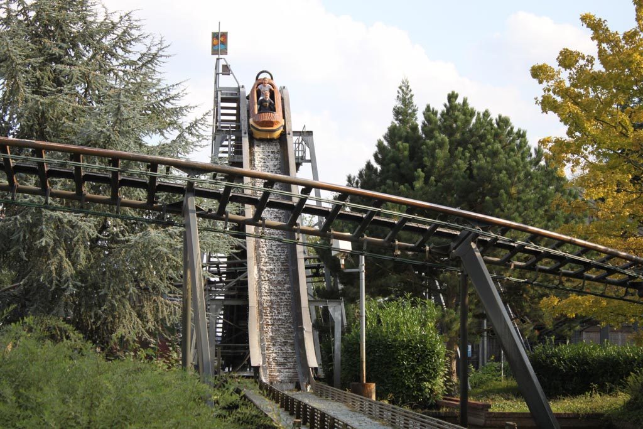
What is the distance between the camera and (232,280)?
24922mm

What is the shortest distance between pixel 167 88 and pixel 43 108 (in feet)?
13.5

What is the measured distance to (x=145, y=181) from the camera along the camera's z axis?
1191 cm

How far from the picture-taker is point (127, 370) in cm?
841

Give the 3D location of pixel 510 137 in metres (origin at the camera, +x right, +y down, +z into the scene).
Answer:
(6.66, -2.70, 26.33)

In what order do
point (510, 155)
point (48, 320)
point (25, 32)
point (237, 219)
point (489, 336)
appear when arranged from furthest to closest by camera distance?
point (489, 336) → point (510, 155) → point (25, 32) → point (48, 320) → point (237, 219)

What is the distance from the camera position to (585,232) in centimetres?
1616

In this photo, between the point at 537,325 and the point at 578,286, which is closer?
the point at 578,286

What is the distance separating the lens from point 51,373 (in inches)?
322

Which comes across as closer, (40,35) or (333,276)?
(40,35)

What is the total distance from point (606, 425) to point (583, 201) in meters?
5.55

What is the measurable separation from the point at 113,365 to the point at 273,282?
1378 cm

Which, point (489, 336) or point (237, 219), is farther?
point (489, 336)

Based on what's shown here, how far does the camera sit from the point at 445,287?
26.0m

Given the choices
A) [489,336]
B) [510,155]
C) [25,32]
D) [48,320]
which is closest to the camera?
[48,320]

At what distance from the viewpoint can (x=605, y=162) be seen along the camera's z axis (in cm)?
1548

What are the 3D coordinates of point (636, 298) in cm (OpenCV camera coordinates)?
(676, 179, 1602)

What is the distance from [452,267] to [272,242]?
464 inches

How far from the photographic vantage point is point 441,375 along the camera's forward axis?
71.5 ft

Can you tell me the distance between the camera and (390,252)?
82.5 ft

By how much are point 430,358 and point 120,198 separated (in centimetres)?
1240

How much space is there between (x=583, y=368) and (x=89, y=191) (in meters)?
16.0

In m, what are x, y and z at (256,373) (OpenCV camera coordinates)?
(-1.69, 4.12, 19.36)
